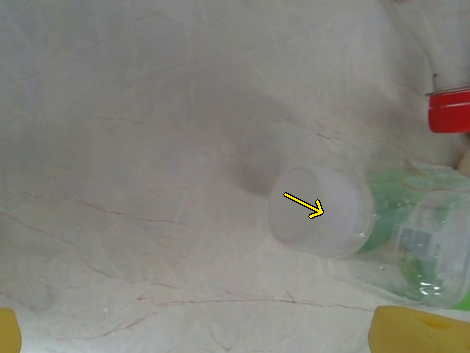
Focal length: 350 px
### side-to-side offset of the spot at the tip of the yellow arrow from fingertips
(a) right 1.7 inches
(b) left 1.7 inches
(a)

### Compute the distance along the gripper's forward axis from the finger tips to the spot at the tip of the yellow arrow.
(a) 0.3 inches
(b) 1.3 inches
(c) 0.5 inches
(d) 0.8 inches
(b)

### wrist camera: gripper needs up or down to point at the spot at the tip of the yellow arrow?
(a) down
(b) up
(b)

